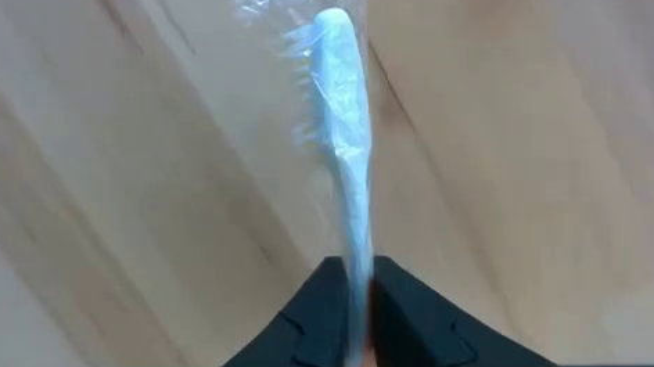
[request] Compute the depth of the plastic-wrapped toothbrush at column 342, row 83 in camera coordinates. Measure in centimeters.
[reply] 11.9 centimeters
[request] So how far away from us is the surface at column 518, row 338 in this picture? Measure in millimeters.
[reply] 132 millimeters
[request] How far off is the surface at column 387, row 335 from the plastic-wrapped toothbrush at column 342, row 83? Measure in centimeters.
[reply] 6.5 centimeters
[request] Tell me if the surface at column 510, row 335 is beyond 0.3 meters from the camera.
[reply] no
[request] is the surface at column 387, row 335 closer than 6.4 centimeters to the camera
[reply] no
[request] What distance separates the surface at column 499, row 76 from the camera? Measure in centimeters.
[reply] 12.5 centimeters
